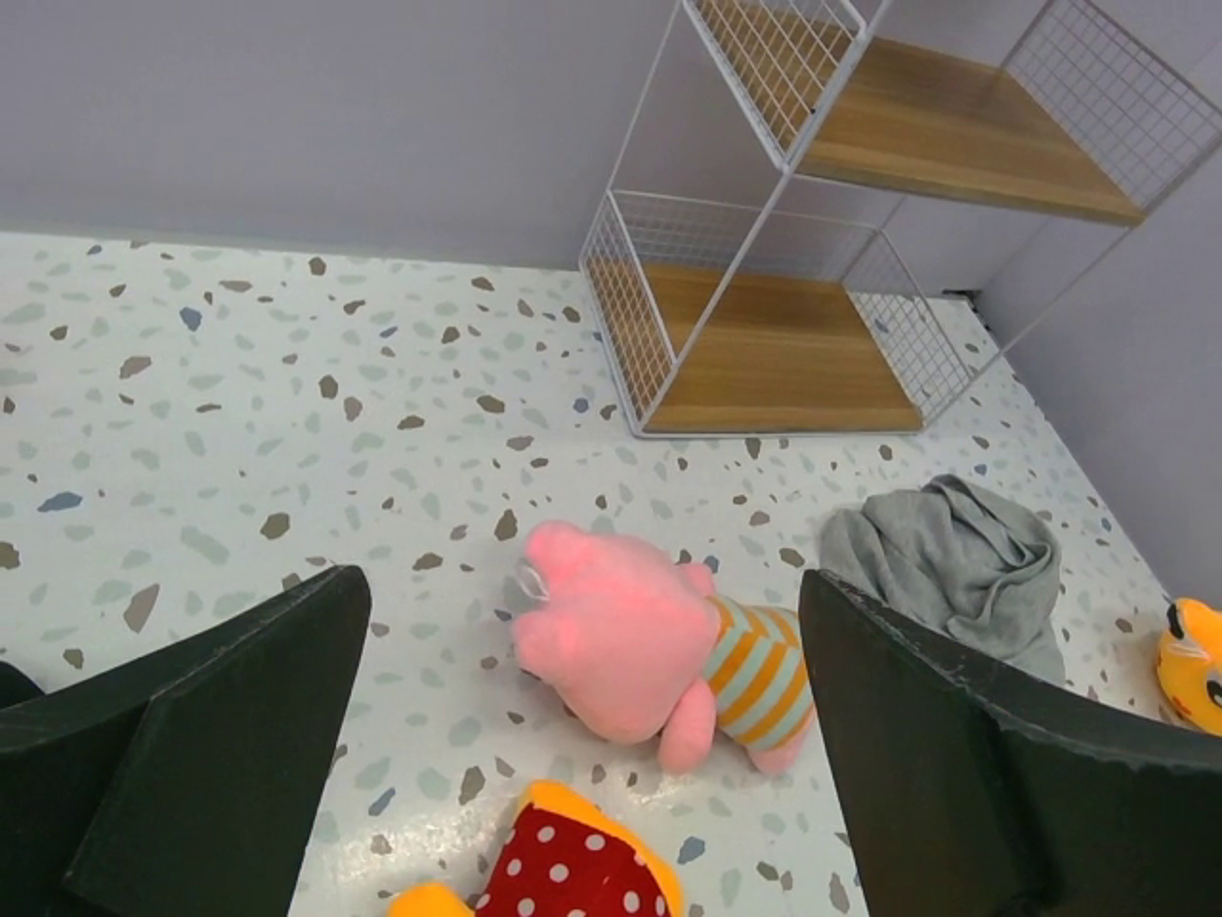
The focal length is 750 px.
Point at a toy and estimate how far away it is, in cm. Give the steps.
Position in the image: (646, 654)
Endpoints: (542, 592), (804, 731)
Apparent size = √((804 − 542)² + (731 − 592)²) = 297 px
Actual size ≈ 16.6 cm
Depth = focal length × actual size / apparent size = 750 × 16.6 / 297 = 41.9 cm
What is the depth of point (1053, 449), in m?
0.770
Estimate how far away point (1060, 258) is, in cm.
84.2
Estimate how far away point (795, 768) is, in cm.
46.5
